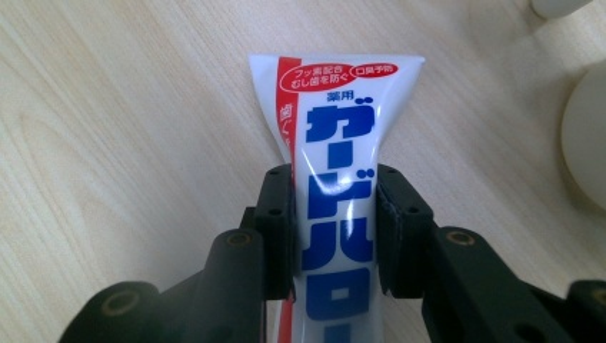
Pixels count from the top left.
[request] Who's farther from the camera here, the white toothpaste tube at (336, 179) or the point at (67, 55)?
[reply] The point at (67, 55).
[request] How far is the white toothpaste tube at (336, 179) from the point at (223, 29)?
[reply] Roughly 0.086m.
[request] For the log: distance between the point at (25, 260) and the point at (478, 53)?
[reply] Roughly 0.206m.
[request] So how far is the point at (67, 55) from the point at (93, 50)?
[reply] Roughly 0.011m.
